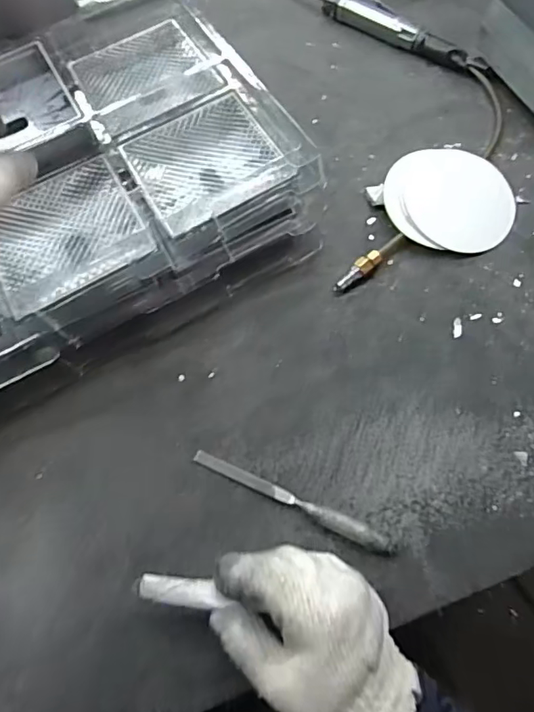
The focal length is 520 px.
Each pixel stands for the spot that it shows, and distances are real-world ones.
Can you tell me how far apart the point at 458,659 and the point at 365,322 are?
104.8cm

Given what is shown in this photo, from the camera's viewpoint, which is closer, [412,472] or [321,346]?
[412,472]

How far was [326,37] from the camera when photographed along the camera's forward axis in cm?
65.8

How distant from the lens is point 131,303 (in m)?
0.494

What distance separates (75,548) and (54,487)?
0.184 ft

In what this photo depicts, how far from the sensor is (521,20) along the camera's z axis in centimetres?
52.8

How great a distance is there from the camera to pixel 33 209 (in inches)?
19.74

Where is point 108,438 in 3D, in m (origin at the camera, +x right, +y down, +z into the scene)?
(-0.144, 0.073, 0.494)

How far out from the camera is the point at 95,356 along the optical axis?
51.5 cm

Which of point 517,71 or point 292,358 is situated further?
point 517,71

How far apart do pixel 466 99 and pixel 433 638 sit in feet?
3.811

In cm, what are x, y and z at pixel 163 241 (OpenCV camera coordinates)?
(-9.3, -10.6, 47.1)

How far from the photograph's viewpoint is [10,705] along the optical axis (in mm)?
426

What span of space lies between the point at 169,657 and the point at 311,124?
1.824 ft

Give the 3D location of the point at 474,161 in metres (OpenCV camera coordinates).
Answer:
(0.230, -0.215, 0.548)

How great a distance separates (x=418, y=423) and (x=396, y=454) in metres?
0.034

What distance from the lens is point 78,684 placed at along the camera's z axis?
0.429 meters

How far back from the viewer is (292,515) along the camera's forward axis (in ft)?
1.479

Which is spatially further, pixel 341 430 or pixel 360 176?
pixel 360 176

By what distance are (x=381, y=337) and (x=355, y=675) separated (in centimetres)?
27.2

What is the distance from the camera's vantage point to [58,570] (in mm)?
458
